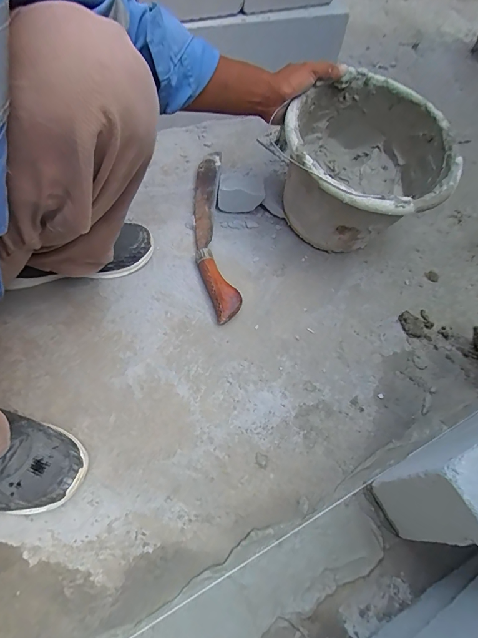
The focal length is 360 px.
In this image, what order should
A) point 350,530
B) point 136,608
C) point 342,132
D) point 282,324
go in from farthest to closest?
point 342,132 → point 282,324 → point 350,530 → point 136,608

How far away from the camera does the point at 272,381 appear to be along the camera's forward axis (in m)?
0.57

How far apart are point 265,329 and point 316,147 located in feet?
1.15

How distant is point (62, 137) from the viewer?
0.26m

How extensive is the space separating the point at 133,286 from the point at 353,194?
38.7cm

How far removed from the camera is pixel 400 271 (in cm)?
68.0

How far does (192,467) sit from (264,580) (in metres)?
0.16

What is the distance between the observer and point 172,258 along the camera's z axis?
66.1cm

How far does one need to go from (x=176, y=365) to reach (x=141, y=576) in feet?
0.90

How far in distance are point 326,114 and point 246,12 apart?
10.51 inches

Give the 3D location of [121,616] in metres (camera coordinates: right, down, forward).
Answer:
(-0.138, 0.350, 0.423)

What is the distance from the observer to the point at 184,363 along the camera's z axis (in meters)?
0.57

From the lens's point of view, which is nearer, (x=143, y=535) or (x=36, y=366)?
(x=143, y=535)

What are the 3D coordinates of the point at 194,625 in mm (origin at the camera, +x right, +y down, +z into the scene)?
(-52, 357, 419)

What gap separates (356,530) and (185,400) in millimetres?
292

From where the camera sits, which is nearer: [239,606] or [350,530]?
[239,606]

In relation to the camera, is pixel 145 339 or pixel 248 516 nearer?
pixel 248 516

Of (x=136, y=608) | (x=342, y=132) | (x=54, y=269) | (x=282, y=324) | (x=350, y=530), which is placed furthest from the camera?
(x=342, y=132)

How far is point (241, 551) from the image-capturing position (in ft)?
1.49

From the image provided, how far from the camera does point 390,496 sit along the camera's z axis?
1.586 ft

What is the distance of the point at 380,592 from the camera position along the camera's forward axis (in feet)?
1.47

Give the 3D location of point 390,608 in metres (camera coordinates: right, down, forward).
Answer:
(0.187, 0.358, 0.444)

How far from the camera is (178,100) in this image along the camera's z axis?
460 millimetres
